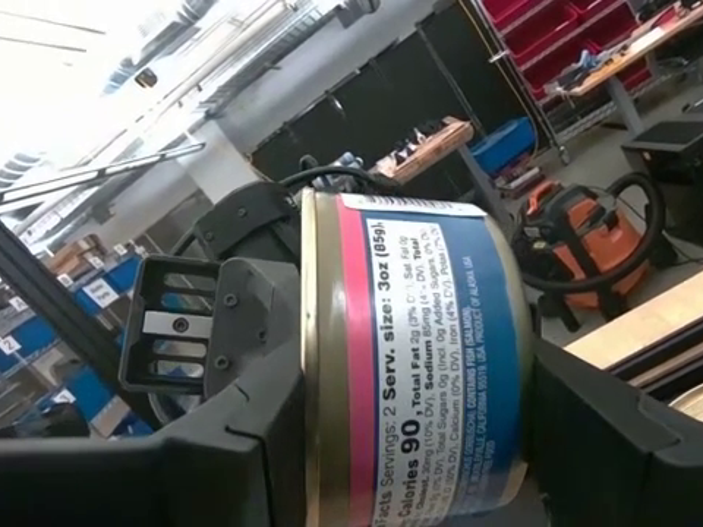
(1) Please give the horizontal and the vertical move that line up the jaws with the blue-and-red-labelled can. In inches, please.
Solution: left: 0.2 inches, up: 0.7 inches
